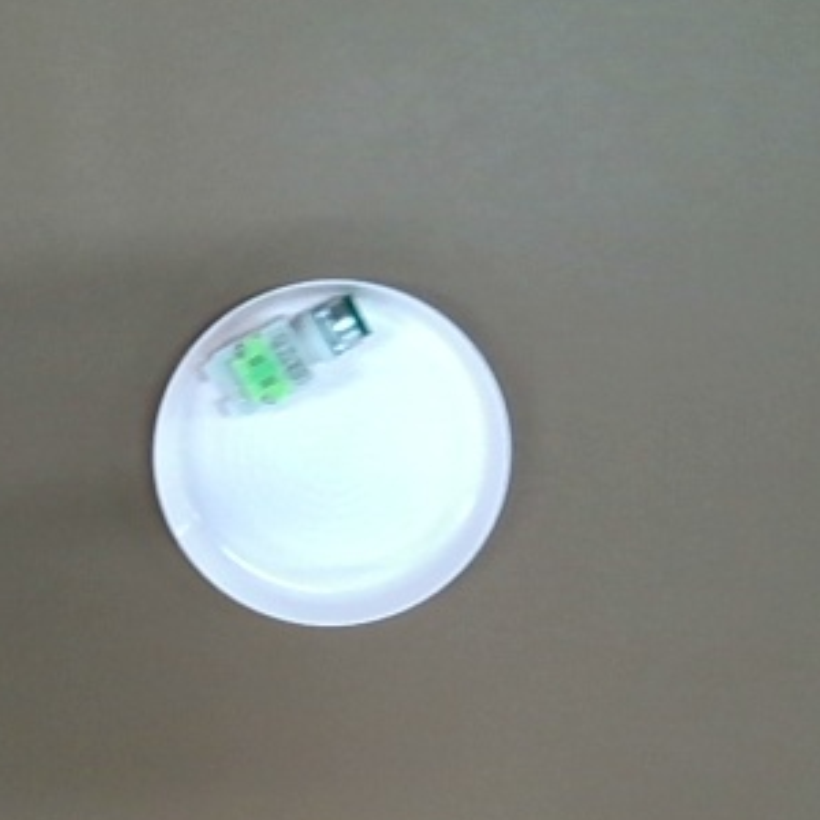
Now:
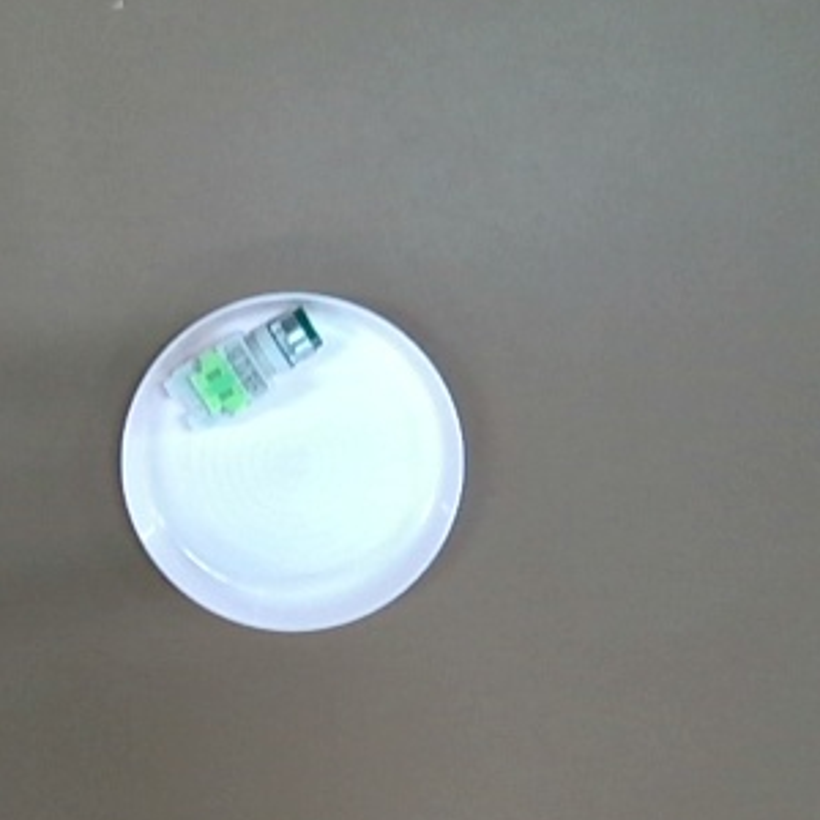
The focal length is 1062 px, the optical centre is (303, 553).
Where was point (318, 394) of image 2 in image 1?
[362, 384]
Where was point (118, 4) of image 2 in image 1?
out of view
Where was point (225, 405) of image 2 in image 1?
[266, 393]
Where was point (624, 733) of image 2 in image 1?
[651, 739]
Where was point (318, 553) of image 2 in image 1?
[352, 547]
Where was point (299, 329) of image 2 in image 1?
[347, 317]
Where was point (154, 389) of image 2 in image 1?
[192, 372]
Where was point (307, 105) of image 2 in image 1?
[367, 80]
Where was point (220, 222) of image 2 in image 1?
[268, 200]
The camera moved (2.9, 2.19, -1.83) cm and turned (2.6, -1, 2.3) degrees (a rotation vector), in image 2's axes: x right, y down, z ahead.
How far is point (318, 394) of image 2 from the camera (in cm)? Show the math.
Same point in image 1: (362, 384)
Lens distortion: small
With the camera's turn undone = (362, 384) rotated by (-2.6, 1, -2.3) degrees = (374, 430)
Parallax in x = 374 - 318 = 56 px
Pixels from centre = 374 - 303 = 71 px
Depth = (focal length * move right - pixels from centre * move ahead) / parallax = (1062 * 2.9 - 71 * (-1.83)) / 56 = (3079.8 - (-129.93)) / 56 = 3209.73 / 56 = 57.3 cm
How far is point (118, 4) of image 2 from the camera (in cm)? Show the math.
Same point in image 1: out of view, so can't triangulate
Depth ~ 52.3 cm
